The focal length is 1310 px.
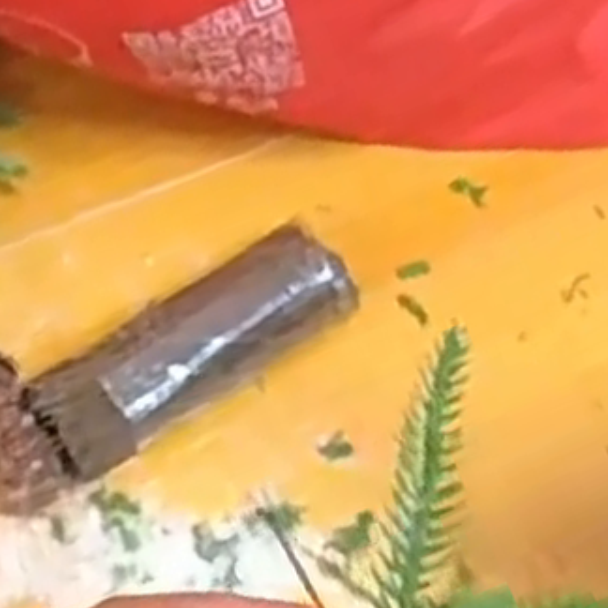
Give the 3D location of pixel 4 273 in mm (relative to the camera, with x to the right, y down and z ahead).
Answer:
(-103, -11, 449)

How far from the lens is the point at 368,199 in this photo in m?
0.48

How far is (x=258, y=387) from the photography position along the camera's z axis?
1.426 feet

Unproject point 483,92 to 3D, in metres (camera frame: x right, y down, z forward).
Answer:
(0.064, -0.075, 0.473)

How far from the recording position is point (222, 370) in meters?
0.41

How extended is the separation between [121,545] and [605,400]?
0.549 ft

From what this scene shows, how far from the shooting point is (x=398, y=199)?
47.8 cm

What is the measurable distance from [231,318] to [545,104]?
15.1 centimetres

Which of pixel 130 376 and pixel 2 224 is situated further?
pixel 2 224

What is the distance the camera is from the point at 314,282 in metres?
0.42

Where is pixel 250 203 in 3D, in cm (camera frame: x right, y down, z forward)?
(-1.9, -3.6, 47.0)

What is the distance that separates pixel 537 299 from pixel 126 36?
171mm

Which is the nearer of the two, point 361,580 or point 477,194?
point 361,580

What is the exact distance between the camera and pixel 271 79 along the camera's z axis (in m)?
0.42

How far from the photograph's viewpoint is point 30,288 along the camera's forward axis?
44.7 cm

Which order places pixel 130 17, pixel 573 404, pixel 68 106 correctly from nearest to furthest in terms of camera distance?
pixel 130 17 < pixel 573 404 < pixel 68 106

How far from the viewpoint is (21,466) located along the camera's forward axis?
393 millimetres

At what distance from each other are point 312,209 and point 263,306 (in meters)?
0.07

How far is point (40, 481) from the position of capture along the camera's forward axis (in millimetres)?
395

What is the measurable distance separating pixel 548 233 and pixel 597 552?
0.391 feet

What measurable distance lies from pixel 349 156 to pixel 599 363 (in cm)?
11.6

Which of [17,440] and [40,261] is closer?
[17,440]

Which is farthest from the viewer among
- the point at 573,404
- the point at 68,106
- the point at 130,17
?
the point at 68,106
